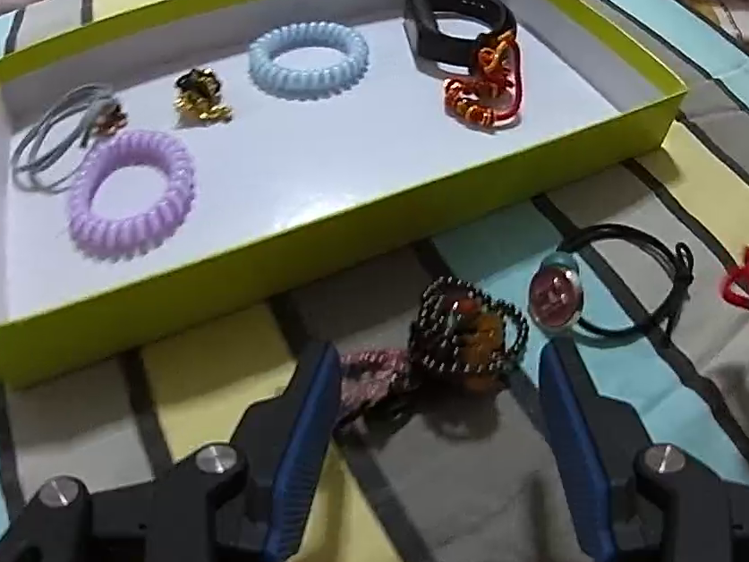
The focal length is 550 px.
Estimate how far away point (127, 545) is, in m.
0.060
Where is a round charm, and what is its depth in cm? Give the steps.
Position in the image: (557, 289)
Edges: (528, 292), (583, 292)
Apparent size = 583 - 528 = 55 px
True size ~ 1.8 cm
Distance from the camera = focal length * true size / apparent size = 550 * 1.8 / 55 = 18.0 cm
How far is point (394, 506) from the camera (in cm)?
12.8
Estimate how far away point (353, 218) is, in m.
0.155
